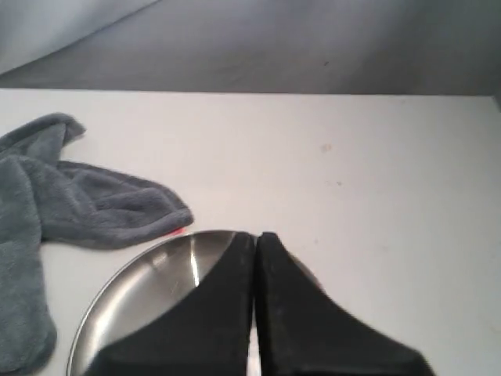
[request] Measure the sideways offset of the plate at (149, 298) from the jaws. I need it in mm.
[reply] Estimate: 107 millimetres left.
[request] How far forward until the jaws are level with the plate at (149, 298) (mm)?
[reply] About 246 millimetres.
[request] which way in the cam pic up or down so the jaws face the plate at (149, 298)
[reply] Shift down, then it points at the plate at (149, 298).
